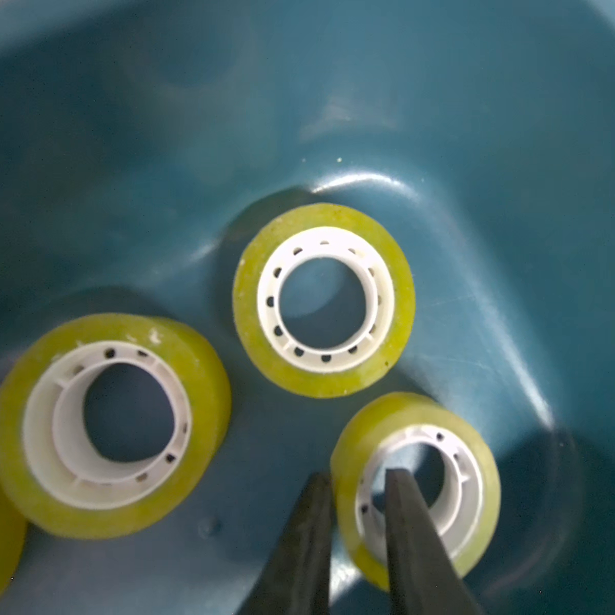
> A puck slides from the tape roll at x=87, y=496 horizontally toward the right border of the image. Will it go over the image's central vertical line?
yes
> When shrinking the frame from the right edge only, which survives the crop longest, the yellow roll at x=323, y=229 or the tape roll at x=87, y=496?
the tape roll
